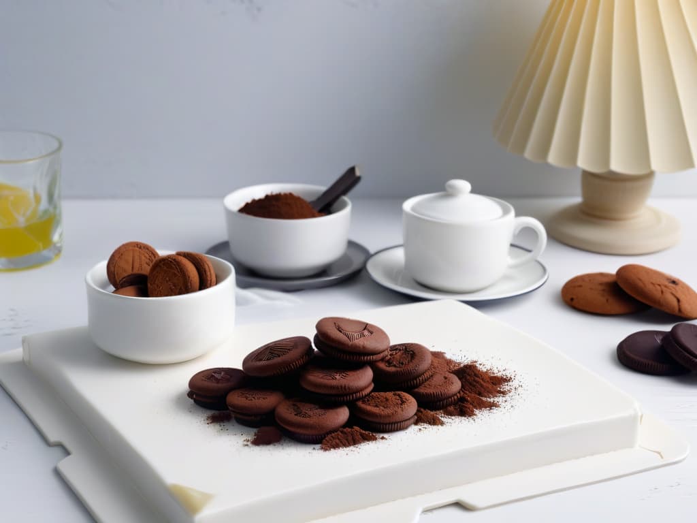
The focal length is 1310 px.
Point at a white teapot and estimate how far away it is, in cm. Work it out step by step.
Pixel: (462, 238)
Opposite edges: (403, 237), (546, 238)
Apparent span = √((546 − 403)² + (238 − 237)²) = 143 px
Physical span ≈ 12.0 cm
Depth = focal length × physical span / apparent span = 1310 × 12.0 / 143 = 109.9 cm
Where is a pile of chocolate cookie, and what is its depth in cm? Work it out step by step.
Pixel: (330, 383)
Opposite edges: (190, 389), (458, 377)
Apparent span = √((458 − 190)² + (389 − 377)²) = 268 px
Physical span ≈ 18.0 cm
Depth = focal length × physical span / apparent span = 1310 × 18.0 / 268 = 88.0 cm
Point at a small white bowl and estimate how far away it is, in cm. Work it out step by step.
Pixel: (160, 319)
Opposite edges: (88, 322), (234, 315)
Apparent span = √((234 − 88)² + (322 − 315)²) = 146 px
Physical span ≈ 10.4 cm
Depth = focal length × physical span / apparent span = 1310 × 10.4 / 146 = 93.3 cm
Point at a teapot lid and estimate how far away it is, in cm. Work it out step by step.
Pixel: (458, 205)
Opposite edges: (414, 203), (502, 209)
Apparent span = √((502 − 414)² + (209 − 203)²) = 88 px
Physical span ≈ 7.5 cm
Depth = focal length × physical span / apparent span = 1310 × 7.5 / 88 = 111.6 cm
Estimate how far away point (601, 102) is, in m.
1.200
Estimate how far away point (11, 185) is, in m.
1.139
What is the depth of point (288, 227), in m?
1.118
